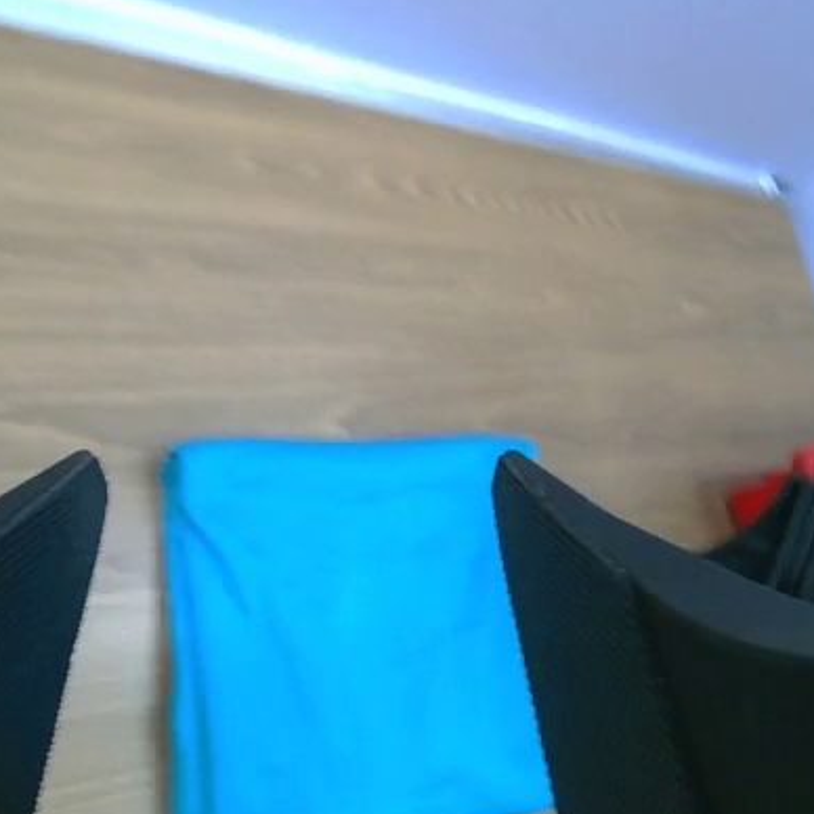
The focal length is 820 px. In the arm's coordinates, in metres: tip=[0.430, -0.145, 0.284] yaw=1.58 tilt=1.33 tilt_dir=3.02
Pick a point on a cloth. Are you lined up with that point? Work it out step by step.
Cloth: pixel (353, 705)
Going straight down, the gripper lands at: (27, 626)
Error right in the image: about 0.161 m
Error up in the image: about -0.030 m
Image right, in the arm's axes = (cos(yaw), sin(yaw)) = (cos(1.58), sin(1.58)) = (-0.009, 1.000)
Image up, in the arm's axes = (-sin(yaw), cos(yaw)) = (-1.000, -0.009)
Move = error right * image right + error up * image up = 0.161 * (-0.009, 1.000) + (-0.030) * (-1.000, -0.009) = (0.029, 0.161) m
Target = tip + move = (0.430, -0.145) + (0.029, 0.161) = (0.459, 0.016) m
Distance to move = sqrt(0.029^2 + 0.161^2) = 0.164 m
Lined up (within 0.02 m)? 0.164 >= 0.02, so no
